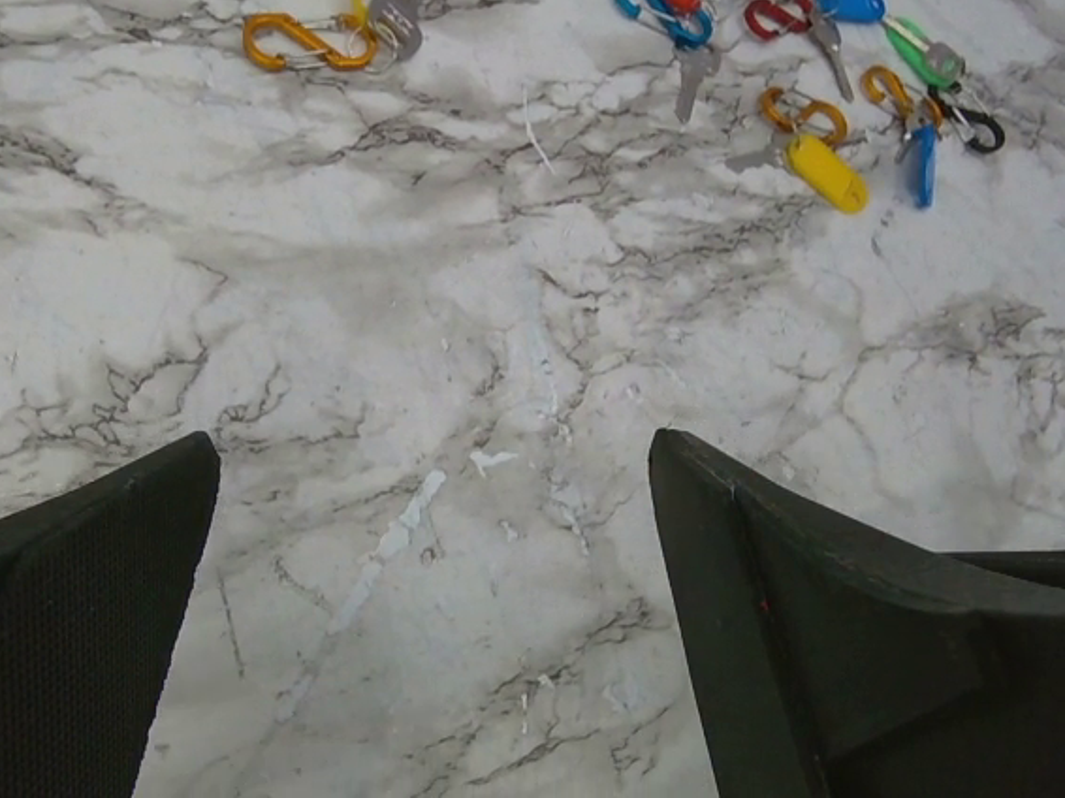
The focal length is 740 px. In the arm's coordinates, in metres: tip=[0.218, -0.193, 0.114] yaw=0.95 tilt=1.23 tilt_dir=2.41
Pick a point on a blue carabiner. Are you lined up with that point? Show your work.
Blue carabiner: at (685, 36)
Where the gripper would land, going straight down: (347, 511)
Error right in the image ≈ 0.148 m
Error up in the image ≈ 0.226 m
Image right, in the arm's axes = (cos(yaw), sin(yaw)) = (cos(0.95), sin(0.95)) = (0.582, 0.813)
Image up, in the arm's axes = (-sin(yaw), cos(yaw)) = (-0.813, 0.582)
Move = error right * image right + error up * image up = 0.148 * (0.582, 0.813) + 0.226 * (-0.813, 0.582) = (-0.098, 0.252) m
New position = tip + move = (0.218, -0.193) + (-0.098, 0.252) = (0.120, 0.059) m
Distance to move = sqrt((-0.098)^2 + 0.252^2) = 0.270 m
Lined up (within 0.02 m)? 0.270 >= 0.02, so no
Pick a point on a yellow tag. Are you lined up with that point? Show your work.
Yellow tag: at (815, 162)
Where the gripper would land, going straight down: (347, 511)
Error right in the image ≈ 0.216 m
Error up in the image ≈ 0.171 m
Image right, in the arm's axes = (cos(yaw), sin(yaw)) = (cos(0.95), sin(0.95)) = (0.582, 0.813)
Image up, in the arm's axes = (-sin(yaw), cos(yaw)) = (-0.813, 0.582)
Move = error right * image right + error up * image up = 0.216 * (0.582, 0.813) + 0.171 * (-0.813, 0.582) = (-0.013, 0.275) m
New position = tip + move = (0.218, -0.193) + (-0.013, 0.275) = (0.205, 0.082) m
Distance to move = sqrt((-0.013)^2 + 0.275^2) = 0.275 m
Lined up (within 0.02 m)? 0.275 >= 0.02, so no
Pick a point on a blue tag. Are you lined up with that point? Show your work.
Blue tag: at (849, 2)
Where the gripper would land, going straight down: (347, 511)
Error right in the image ≈ 0.253 m
Error up in the image ≈ 0.276 m
Image right, in the arm's axes = (cos(yaw), sin(yaw)) = (cos(0.95), sin(0.95)) = (0.582, 0.813)
Image up, in the arm's axes = (-sin(yaw), cos(yaw)) = (-0.813, 0.582)
Move = error right * image right + error up * image up = 0.253 * (0.582, 0.813) + 0.276 * (-0.813, 0.582) = (-0.077, 0.366) m
New position = tip + move = (0.218, -0.193) + (-0.077, 0.366) = (0.141, 0.173) m
Distance to move = sqrt((-0.077)^2 + 0.366^2) = 0.374 m
Lined up (within 0.02 m)? 0.374 >= 0.02, so no
